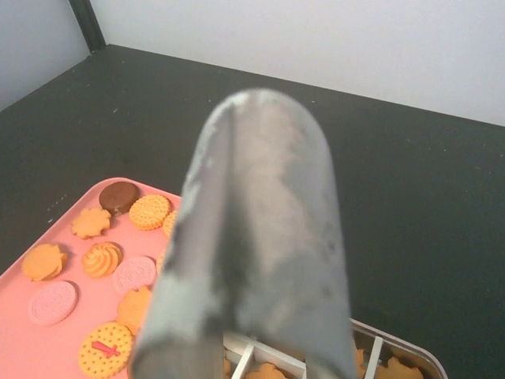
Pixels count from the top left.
The real width of the round orange cookie at x=43, y=260 is roughly 0.044 metres.
